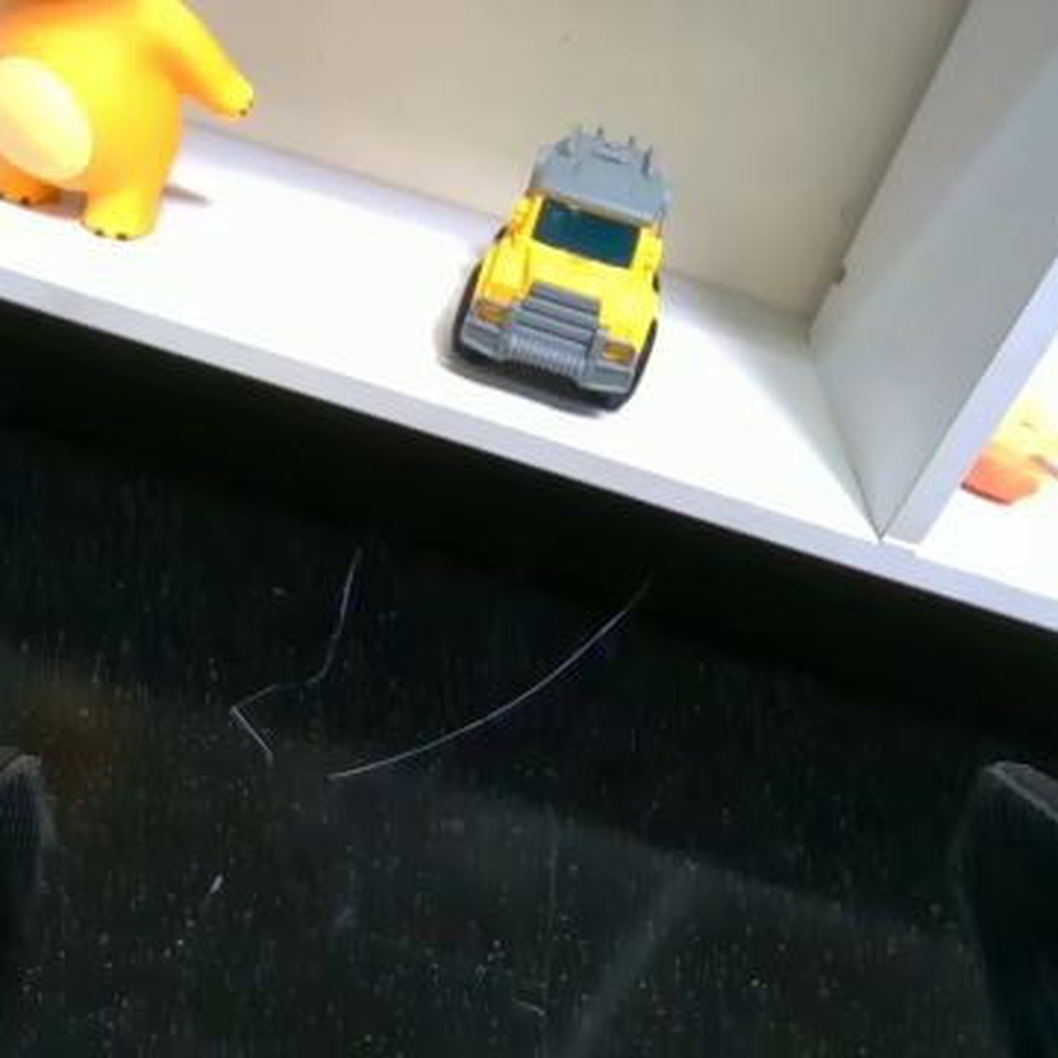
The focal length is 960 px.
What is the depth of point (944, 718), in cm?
38.3
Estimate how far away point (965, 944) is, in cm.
29.3
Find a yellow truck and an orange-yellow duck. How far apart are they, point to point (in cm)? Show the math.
Yellow truck: pixel (574, 268), depth: about 29.3 cm
Orange-yellow duck: pixel (86, 104), depth: about 30.5 cm
Offset across the image: about 16.5 cm
Depth offset = 30.5 - 29.3 = 1.2 cm
Straight-line distance = sqrt(offset across the image^2 + depth offset^2) = sqrt(16.5^2 + 1.2^2) = 16.5 cm
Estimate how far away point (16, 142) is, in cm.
31.9
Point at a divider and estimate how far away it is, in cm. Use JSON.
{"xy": [1024, 248], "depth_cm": 26.4}
